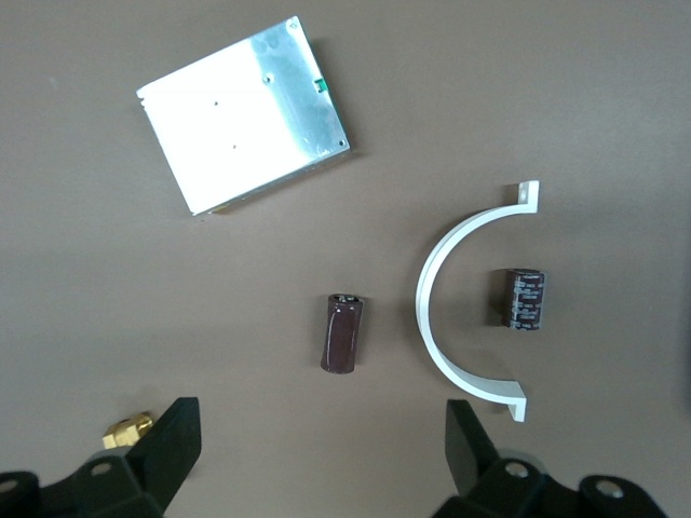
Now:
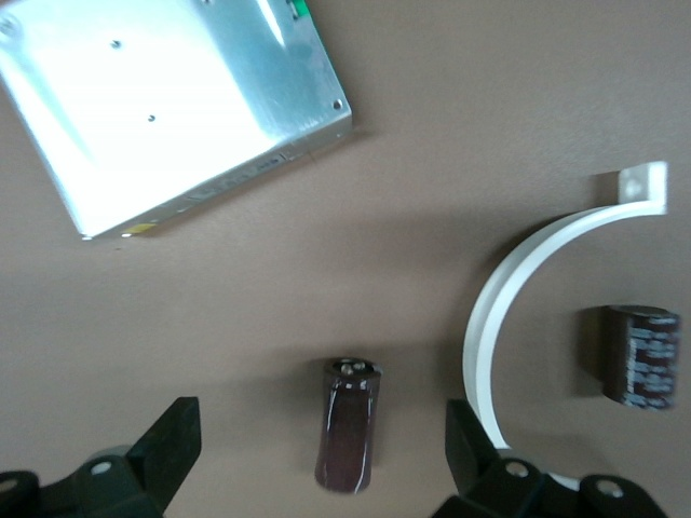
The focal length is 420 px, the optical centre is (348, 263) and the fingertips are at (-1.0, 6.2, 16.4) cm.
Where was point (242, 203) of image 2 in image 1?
[281, 195]
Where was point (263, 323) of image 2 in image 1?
[292, 269]
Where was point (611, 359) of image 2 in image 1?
[506, 301]
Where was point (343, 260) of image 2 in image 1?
[343, 233]
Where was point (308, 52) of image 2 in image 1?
[325, 112]
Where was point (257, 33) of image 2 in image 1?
[297, 100]
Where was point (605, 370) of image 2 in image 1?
[503, 308]
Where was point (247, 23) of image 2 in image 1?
[291, 94]
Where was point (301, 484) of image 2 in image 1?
[312, 372]
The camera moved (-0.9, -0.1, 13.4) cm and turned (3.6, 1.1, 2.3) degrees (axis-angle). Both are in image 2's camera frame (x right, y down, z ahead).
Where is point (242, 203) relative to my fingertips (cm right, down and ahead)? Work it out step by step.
Match in image 1: (281, 195)
Lens distortion: small
Corrected for the turn = (281, 195) rotated by (-3.6, -1.1, -2.3) degrees = (271, 225)
Parallax in x = 271 − 242 = 29 px
Pixels from centre = 271 − 348 = -77 px
Depth = (focal length × move right − pixels from centre × move ahead) ÷ parallax = (420 × (-0.9) − (-77) × 13.4) ÷ 29 = (-378 − (-1031.8)) ÷ 29 = 653.8 ÷ 29 = 22.5 cm
Right of the camera = (x − centre x) × depth ÷ focal length = (242 − 348) × 22.5 ÷ 420 = -5.7 cm
Down from the camera = (y − centre y) × depth ÷ focal length = (203 − 263) × 22.5 ÷ 420 = -3.2 cm
Offset = (right, down, depth) − fingertips = (-5.7, -3.2, 22.5) − (-1.0, 6.2, 16.4) = (-4.7, -9.4, 6.1) cm
Between the fingers? no
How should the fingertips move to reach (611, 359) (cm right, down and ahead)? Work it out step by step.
Match in image 1: (506, 301)
Lens distortion: small
Corrected for the turn = (506, 301) rotated by (-3.6, -1.1, -2.3) degrees = (500, 321)
Parallax in x = 500 − 611 = -111 px
Pixels from centre = 500 − 348 = 152 px
Depth = (focal length × move right − pixels from centre × move ahead) ÷ parallax = (420 × (-0.9) − 152 × 13.4) ÷ (-111) = (-378 − 2036.8) ÷ (-111) = -2414.8 ÷ (-111) = 21.8 cm
Right of the camera ≈ 13.8 cm
Down from the camera ≈ 5.1 cm
Offset = (right, down, depth) − fingertips = (13.8, 5.1, 21.8) − (-1.0, 6.2, 16.4) = (14.8, -1.1, 5.4) cm
Between the fingers? no
